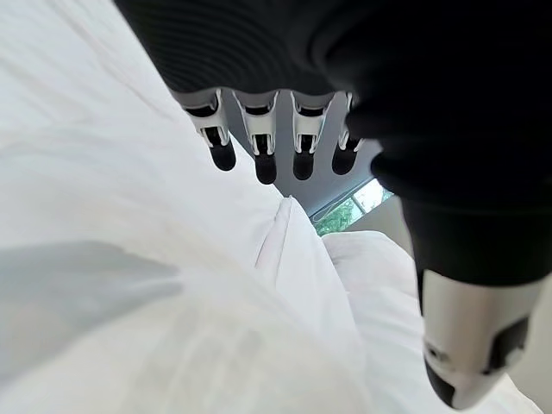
camera depth of the spot at pixel (106, 282):
18.6 centimetres.
camera-to-spot at pixel (386, 326) distance:
51.1 centimetres.
the spot at pixel (183, 366) range from camera:
18.5 centimetres.
depth at the spot at pixel (265, 170):
18.6 centimetres.
